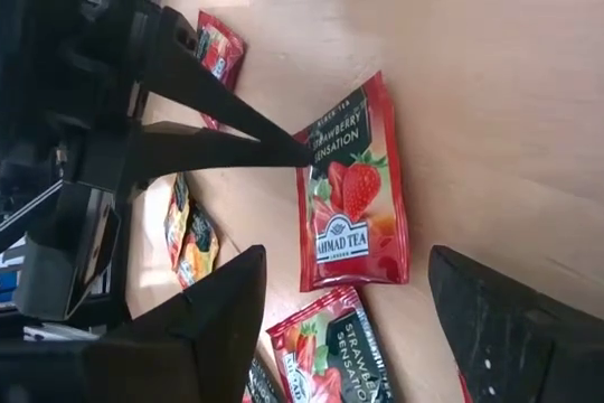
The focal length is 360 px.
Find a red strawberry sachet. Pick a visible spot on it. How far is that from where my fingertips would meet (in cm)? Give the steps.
Where the fingertips would meet: at (357, 261), depth ≈ 10.9 cm
Red strawberry sachet: at (351, 211), depth ≈ 14.4 cm
Ahead = object depth - fingertip depth = 14.4 - 10.9 = 3.5 cm
Right of the fingertips ≈ 0.1 cm
Down from the fingertips ≈ -1.4 cm
Straight-line distance = √(ahead² + right² + down²) = √(3.5² + 0.1² + (-1.4)²) = 3.8 cm
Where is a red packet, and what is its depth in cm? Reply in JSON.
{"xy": [223, 46], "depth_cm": 23.8}
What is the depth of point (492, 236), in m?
0.104
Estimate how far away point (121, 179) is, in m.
0.137
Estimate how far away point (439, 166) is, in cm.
11.7
